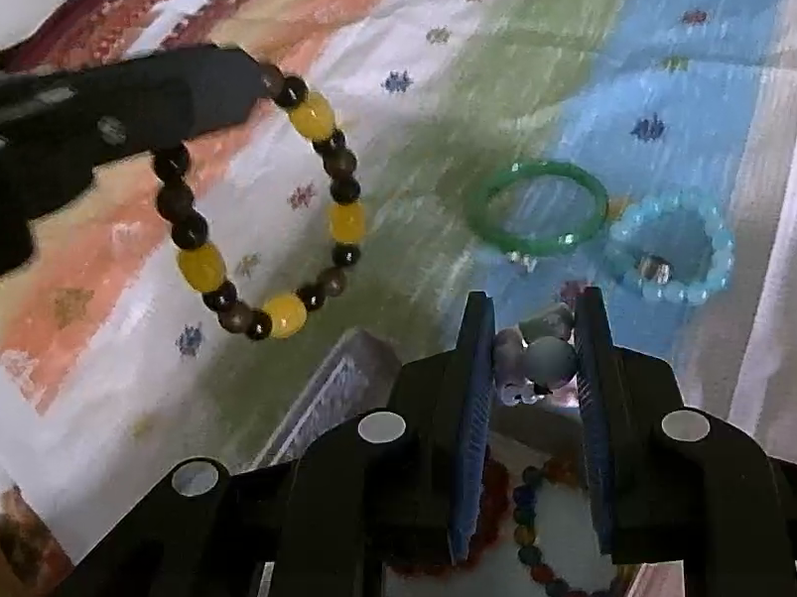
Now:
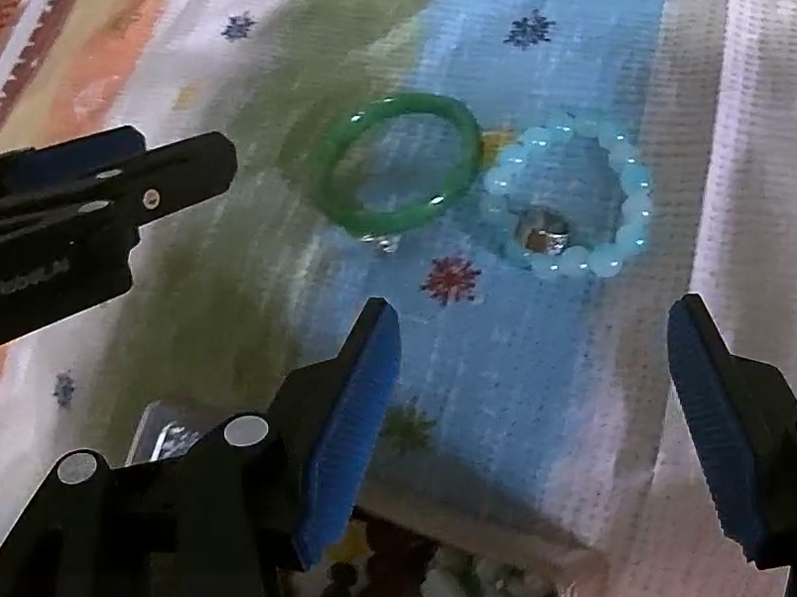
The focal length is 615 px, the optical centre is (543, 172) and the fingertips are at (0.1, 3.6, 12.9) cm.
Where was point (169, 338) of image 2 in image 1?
[318, 310]
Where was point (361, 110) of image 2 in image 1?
[510, 167]
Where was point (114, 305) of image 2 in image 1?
[260, 277]
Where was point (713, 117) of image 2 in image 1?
[780, 206]
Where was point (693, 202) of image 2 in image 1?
[762, 262]
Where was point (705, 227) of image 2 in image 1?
[769, 278]
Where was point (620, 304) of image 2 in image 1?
[704, 324]
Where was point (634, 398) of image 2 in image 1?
[709, 391]
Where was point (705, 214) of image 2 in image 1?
[770, 270]
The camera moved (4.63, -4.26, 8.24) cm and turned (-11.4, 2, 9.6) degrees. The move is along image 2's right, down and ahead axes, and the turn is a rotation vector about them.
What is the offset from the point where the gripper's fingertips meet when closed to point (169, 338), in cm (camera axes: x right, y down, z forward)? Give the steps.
In image 1: (318, 310)
Lens distortion: too large to triangulate
Depth ≈ 23.7 cm
Right of the camera ≈ -17.2 cm
Down from the camera ≈ 7.6 cm
From the fingertips = (right, down, depth) − fingertips = (-17.2, 7.6, 23.7) − (0.1, 3.6, 12.9) = (-17.3, 4.0, 10.8) cm
Would closing now pinch that exact spot? no
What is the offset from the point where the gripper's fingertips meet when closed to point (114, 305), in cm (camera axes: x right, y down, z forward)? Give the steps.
In image 1: (260, 277)
Lens distortion: too large to triangulate
Depth ≈ 25.0 cm
Right of the camera ≈ -21.7 cm
Down from the camera ≈ 6.7 cm
From the fingertips = (right, down, depth) − fingertips = (-21.7, 6.7, 25.0) − (0.1, 3.6, 12.9) = (-21.8, 3.1, 12.1) cm
Would closing now pinch that exact spot? no
